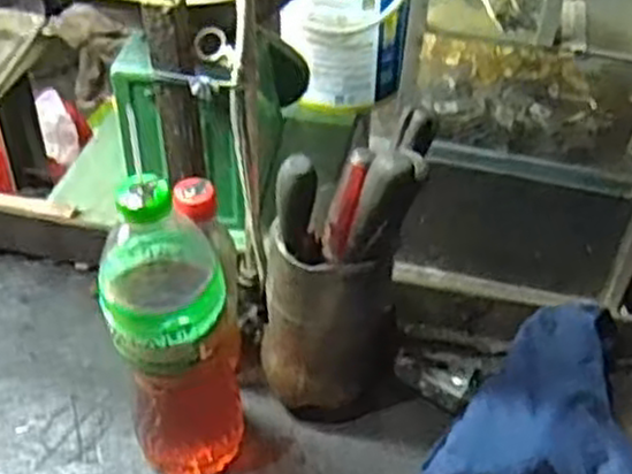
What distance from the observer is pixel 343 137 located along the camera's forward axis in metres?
1.11

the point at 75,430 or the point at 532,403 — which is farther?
the point at 75,430

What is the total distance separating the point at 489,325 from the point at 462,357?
0.04m

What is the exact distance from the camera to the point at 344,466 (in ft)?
2.25

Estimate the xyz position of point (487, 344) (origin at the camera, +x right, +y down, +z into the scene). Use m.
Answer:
(0.154, 0.096, 0.771)

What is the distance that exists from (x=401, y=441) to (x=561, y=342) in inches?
6.00

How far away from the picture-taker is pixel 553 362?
0.67 m

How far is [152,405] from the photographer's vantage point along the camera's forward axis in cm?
62.5

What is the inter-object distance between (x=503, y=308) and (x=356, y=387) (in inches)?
6.17

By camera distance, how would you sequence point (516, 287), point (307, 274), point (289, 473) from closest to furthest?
1. point (307, 274)
2. point (289, 473)
3. point (516, 287)

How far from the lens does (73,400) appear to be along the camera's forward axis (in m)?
0.73

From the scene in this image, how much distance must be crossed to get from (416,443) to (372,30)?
1.744 ft

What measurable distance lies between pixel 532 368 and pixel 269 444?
8.51 inches

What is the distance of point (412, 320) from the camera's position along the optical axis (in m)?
0.78

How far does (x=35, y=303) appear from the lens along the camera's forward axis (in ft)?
2.65

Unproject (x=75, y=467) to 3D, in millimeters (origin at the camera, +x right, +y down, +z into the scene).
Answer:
(-186, 179, 688)

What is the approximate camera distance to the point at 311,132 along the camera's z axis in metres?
1.11

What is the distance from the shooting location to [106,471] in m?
0.69

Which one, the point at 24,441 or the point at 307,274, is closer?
the point at 307,274

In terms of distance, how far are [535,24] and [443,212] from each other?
19.4 centimetres

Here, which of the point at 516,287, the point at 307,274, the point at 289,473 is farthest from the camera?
the point at 516,287

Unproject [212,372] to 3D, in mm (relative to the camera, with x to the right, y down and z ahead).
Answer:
(-74, 98, 635)

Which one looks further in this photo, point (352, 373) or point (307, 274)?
point (352, 373)
